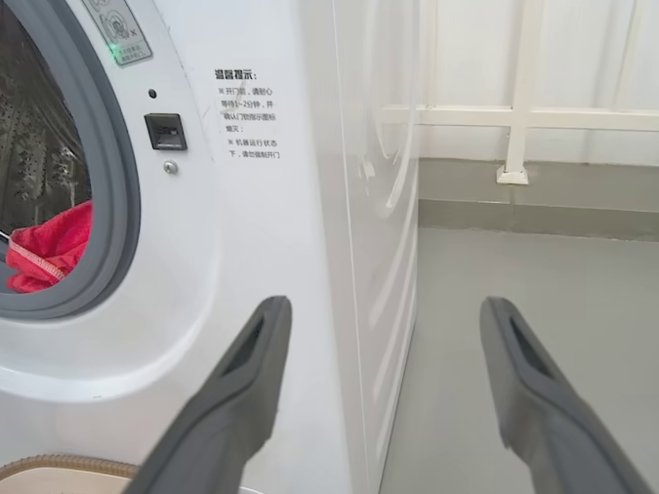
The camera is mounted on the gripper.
### please estimate depth for pixel (465, 94)
Tell me briefly.
From the viewpoint of this photo, pixel (465, 94) is 103.4 centimeters away.

### please estimate depth for pixel (34, 290)
Tell me briefly.
From the viewpoint of this photo, pixel (34, 290) is 42.0 centimeters away.

### please estimate depth for pixel (186, 20)
Tell me briefly.
From the viewpoint of this photo, pixel (186, 20) is 23.3 centimeters away.

